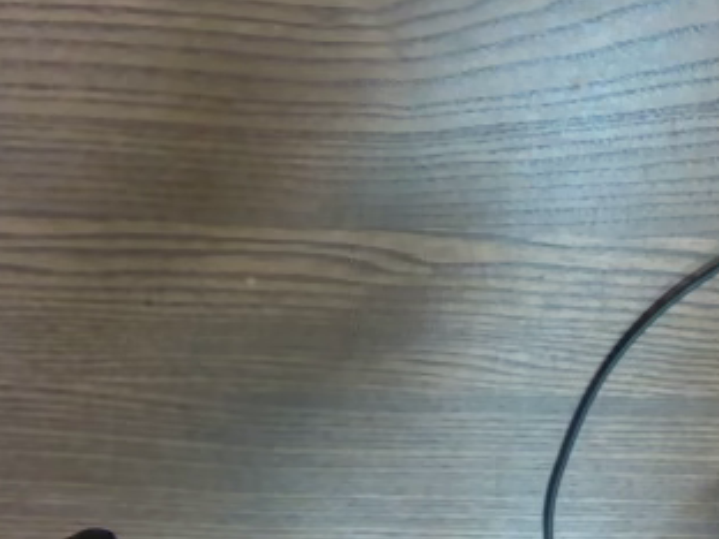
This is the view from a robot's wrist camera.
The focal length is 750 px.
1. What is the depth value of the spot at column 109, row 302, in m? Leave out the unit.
0.336
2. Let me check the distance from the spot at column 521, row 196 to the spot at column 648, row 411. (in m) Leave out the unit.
0.115
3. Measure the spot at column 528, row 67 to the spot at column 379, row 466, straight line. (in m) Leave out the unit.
0.186
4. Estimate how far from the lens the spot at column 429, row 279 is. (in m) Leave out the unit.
0.323
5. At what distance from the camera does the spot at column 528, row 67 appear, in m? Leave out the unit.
0.306
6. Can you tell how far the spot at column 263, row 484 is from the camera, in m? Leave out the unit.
0.344
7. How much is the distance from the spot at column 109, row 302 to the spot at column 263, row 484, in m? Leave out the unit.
0.102
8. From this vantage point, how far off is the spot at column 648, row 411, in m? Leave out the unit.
0.325
